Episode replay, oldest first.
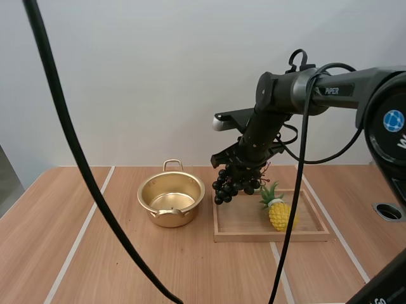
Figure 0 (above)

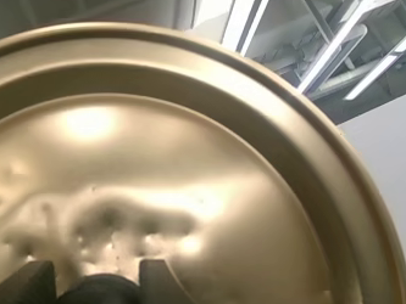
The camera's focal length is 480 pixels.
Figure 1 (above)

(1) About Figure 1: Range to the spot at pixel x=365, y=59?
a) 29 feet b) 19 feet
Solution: b)
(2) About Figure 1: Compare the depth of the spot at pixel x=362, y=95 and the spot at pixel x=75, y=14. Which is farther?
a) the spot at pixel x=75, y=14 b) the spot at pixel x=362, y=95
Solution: b)
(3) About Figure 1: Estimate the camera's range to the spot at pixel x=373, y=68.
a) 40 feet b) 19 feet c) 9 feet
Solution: b)
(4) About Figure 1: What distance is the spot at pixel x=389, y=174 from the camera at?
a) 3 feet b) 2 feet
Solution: b)
